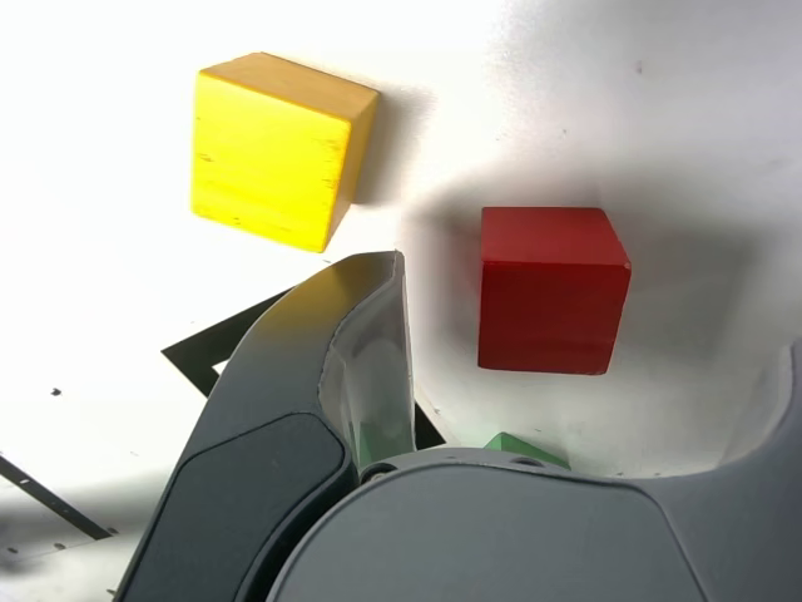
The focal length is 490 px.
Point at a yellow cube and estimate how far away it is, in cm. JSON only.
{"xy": [282, 126], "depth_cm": 12.3}
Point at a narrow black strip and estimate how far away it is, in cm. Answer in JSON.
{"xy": [48, 498], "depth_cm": 32.7}
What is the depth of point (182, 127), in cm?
16.9
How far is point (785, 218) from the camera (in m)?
0.157
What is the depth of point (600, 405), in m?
0.212
